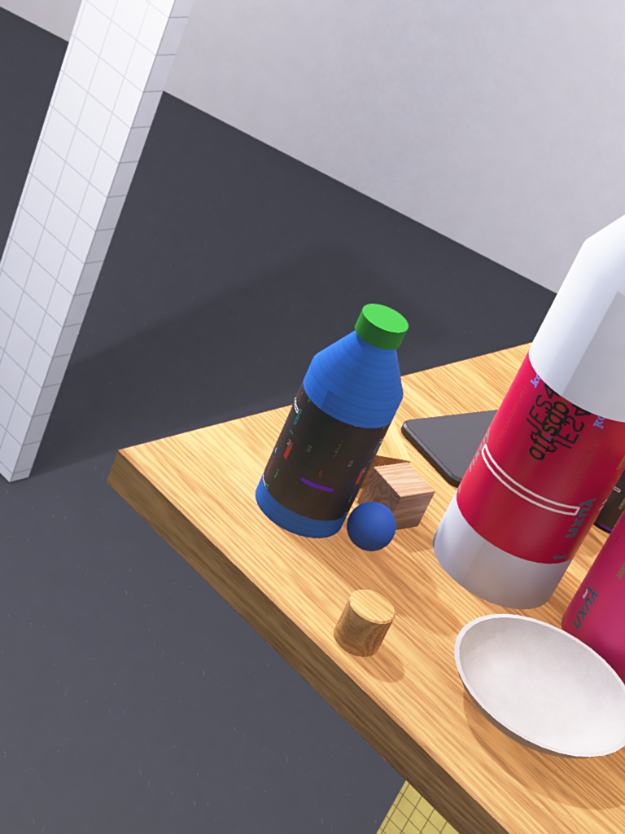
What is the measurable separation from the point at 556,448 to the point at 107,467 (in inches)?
68.66

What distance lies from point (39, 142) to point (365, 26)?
1.516 meters

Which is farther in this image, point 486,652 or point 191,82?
point 191,82

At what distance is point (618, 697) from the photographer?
3.478 ft

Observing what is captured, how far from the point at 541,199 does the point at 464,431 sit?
2.609 m

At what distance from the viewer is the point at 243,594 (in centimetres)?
106.5

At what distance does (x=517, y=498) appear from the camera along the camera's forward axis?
1089mm

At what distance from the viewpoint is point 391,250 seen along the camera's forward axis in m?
3.759

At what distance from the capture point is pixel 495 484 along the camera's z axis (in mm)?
1097

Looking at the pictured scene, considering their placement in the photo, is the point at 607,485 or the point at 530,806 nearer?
the point at 530,806

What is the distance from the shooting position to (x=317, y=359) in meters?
1.076

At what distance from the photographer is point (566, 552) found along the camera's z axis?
43.95 inches

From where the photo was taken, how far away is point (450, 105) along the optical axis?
149.39 inches

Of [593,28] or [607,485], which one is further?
[593,28]

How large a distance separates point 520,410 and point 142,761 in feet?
4.275

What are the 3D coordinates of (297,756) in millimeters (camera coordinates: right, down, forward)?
(-20, 460, 2364)

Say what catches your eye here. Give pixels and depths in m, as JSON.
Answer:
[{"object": "ball", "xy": [371, 526], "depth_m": 1.104}, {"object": "block", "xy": [399, 493], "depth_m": 1.135}]

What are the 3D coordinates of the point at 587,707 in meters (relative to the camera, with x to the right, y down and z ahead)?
(0.168, 0.177, 1.063)
